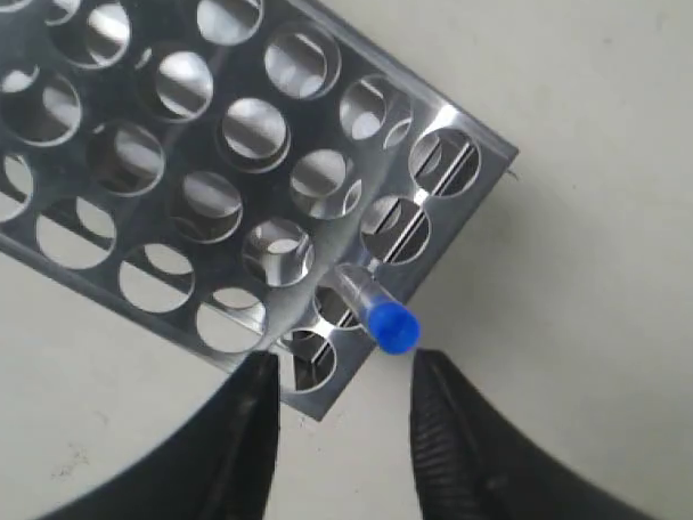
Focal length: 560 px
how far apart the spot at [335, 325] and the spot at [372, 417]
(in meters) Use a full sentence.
From the spot at [335, 325] to the spot at [372, 417] it is 0.125 m.
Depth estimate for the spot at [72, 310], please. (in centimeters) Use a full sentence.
Measured from the camera, the spot at [72, 310] is 25.3 cm away.
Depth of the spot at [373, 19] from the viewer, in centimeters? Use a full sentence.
The z-distance from the camera to the spot at [373, 19] is 24.0 cm.
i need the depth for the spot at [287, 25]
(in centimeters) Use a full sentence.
The spot at [287, 25] sits 15.5 cm from the camera.
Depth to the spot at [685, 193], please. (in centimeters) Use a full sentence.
The estimated depth of the spot at [685, 193] from the camera is 28.0 cm.
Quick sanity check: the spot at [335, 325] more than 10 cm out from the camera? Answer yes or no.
yes
